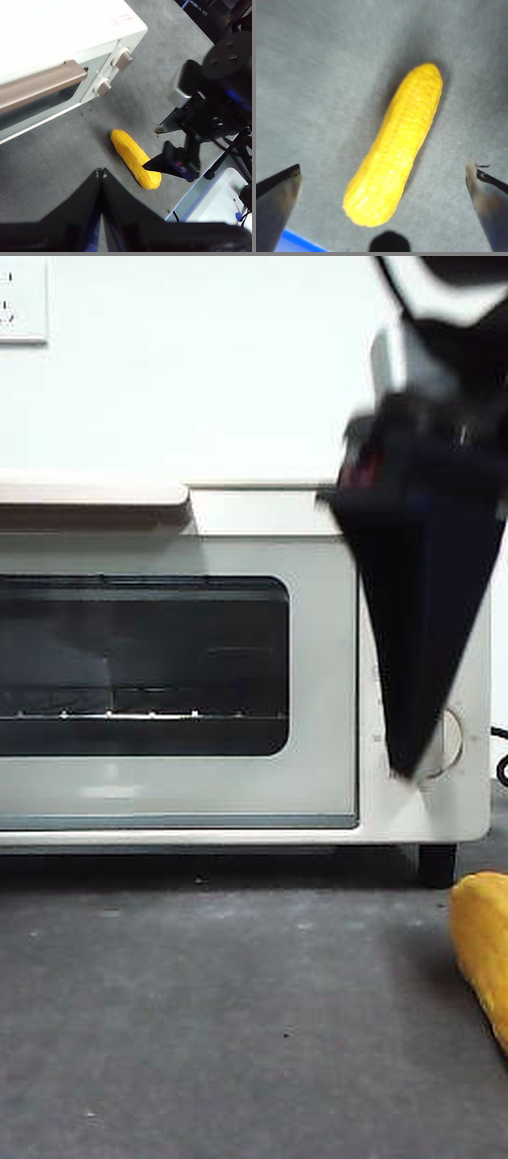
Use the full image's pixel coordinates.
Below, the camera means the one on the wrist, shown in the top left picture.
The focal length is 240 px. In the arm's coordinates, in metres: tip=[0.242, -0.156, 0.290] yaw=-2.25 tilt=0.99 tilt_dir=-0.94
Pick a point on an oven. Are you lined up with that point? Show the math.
Oven: pixel (7, 32)
Where the gripper would land, going straight down: (30, 250)
Offset right in the image ≈ -0.077 m
Offset up in the image ≈ 0.175 m
Image right, in the arm's axes = (cos(yaw), sin(yaw)) = (cos(-2.25), sin(-2.25)) = (-0.628, -0.778)
Image up, in the arm's axes = (-sin(yaw), cos(yaw)) = (0.778, -0.628)
Move = offset right × image right + offset up × image up = -0.077 × (-0.628, -0.778) + 0.175 × (0.778, -0.628) = (0.185, -0.050) m
Target = tip + move = (0.242, -0.156) + (0.185, -0.050) = (0.427, -0.206) m
Distance to move = √(0.185² + (-0.050)²) = 0.192 m
Lined up (within 0.02 m)? 0.192 ≥ 0.02, so no
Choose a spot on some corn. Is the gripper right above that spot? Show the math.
Corn: pixel (134, 158)
Where the gripper would land, going straight down: (30, 250)
Offset right in the image ≈ 0.160 m
Offset up in the image ≈ 0.155 m
Image right, in the arm's axes = (cos(yaw), sin(yaw)) = (cos(-2.25), sin(-2.25)) = (-0.628, -0.778)
Image up, in the arm's axes = (-sin(yaw), cos(yaw)) = (0.778, -0.628)
Move = offset right × image right + offset up × image up = 0.160 × (-0.628, -0.778) + 0.155 × (0.778, -0.628) = (0.020, -0.222) m
Target = tip + move = (0.242, -0.156) + (0.020, -0.222) = (0.262, -0.378) m
Distance to move = √(0.020² + (-0.222)²) = 0.223 m
Lined up (within 0.02 m)? 0.223 ≥ 0.02, so no
